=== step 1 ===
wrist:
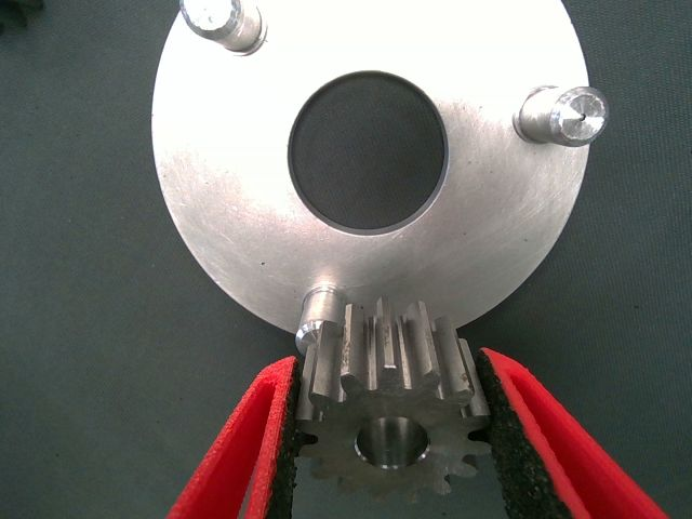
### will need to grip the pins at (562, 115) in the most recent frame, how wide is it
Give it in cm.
1.4 cm

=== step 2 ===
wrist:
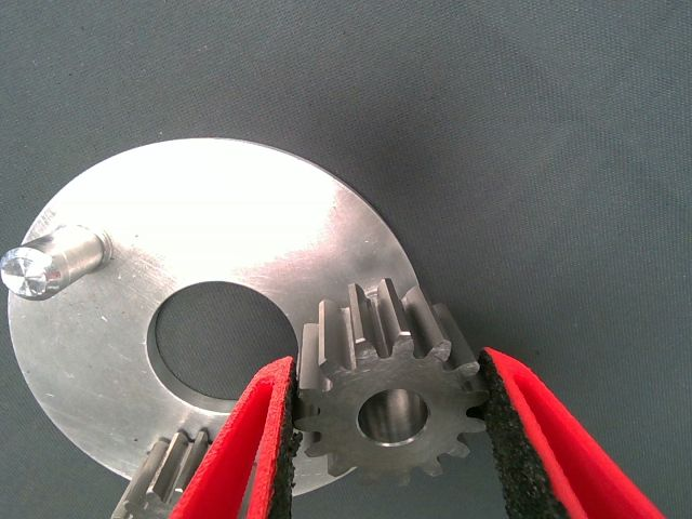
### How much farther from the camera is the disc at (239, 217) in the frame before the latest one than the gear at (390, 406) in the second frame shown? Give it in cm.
4.4 cm

